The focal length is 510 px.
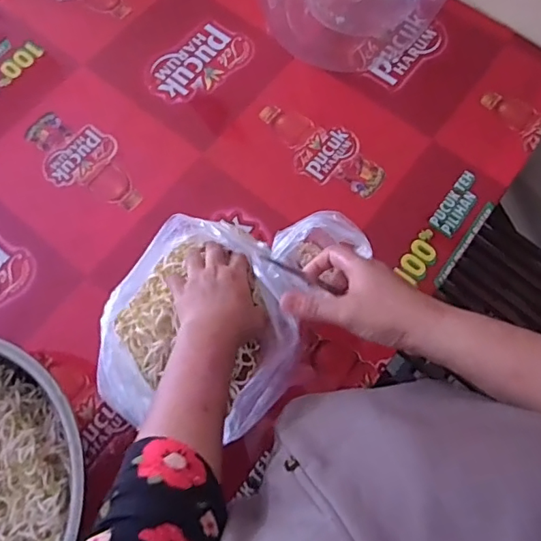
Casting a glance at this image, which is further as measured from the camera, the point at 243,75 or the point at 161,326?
the point at 243,75

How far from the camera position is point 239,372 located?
0.609 metres

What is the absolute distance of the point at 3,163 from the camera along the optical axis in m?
0.687

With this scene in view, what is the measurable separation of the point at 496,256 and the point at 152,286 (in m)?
0.715

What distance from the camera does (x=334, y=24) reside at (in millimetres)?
721

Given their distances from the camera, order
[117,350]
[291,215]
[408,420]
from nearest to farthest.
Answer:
[408,420], [117,350], [291,215]

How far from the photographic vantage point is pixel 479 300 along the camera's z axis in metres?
1.004

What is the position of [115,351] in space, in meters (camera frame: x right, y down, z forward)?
(-0.159, 0.077, 0.544)

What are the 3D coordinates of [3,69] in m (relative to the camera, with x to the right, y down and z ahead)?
(-0.395, -0.302, 0.715)

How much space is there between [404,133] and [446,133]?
0.059 metres

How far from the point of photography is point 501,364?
1.230ft

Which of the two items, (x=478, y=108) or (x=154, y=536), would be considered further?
(x=478, y=108)

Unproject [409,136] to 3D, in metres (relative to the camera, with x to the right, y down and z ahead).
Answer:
(0.197, -0.194, 0.691)

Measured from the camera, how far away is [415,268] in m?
0.647

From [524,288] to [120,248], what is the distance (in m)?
0.768

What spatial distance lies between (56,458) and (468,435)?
43.4 cm

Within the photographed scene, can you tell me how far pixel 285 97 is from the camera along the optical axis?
0.703 metres

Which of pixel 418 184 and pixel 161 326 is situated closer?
pixel 161 326

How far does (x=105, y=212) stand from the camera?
67.0cm

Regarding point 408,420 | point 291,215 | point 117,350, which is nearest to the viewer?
point 408,420

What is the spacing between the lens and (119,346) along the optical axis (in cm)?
55.1

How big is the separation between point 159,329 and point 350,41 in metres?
0.491

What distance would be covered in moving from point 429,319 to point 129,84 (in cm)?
55.0
